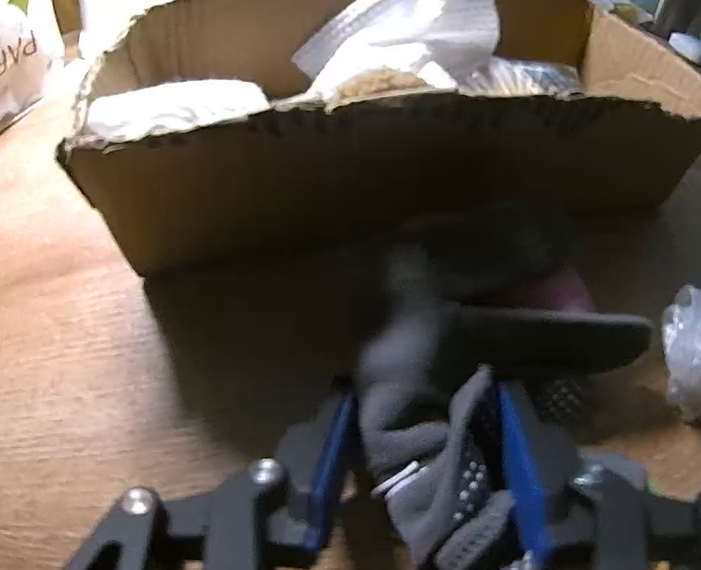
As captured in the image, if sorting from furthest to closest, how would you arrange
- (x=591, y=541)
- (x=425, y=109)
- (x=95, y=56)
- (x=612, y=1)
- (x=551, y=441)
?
1. (x=612, y=1)
2. (x=95, y=56)
3. (x=425, y=109)
4. (x=551, y=441)
5. (x=591, y=541)

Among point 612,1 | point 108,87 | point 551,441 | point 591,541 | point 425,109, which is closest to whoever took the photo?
point 591,541

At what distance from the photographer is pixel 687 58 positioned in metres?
0.317

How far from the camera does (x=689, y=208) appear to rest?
0.187 metres

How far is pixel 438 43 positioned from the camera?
183 mm

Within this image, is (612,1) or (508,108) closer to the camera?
(508,108)

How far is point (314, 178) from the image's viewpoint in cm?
12.5

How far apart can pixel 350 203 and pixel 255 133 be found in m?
0.044

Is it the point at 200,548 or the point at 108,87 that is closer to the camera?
the point at 200,548

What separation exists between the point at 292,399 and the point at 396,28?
0.169 m

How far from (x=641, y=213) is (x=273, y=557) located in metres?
0.214

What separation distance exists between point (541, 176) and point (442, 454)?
0.104m

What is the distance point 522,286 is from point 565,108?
0.187 ft

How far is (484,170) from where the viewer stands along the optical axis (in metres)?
0.135

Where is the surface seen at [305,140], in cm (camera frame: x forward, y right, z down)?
(11.1, -1.3, -3.8)

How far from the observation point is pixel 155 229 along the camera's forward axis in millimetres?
133

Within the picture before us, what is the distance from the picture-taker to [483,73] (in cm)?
18.4

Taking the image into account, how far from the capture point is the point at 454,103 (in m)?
0.106

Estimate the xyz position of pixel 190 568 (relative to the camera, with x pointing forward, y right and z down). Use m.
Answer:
(0.100, -0.049, 0.079)

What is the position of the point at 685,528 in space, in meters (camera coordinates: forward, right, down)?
(0.053, 0.059, 0.046)

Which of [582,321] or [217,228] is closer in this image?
[582,321]

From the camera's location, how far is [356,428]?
11.5 cm

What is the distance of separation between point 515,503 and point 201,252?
0.414ft
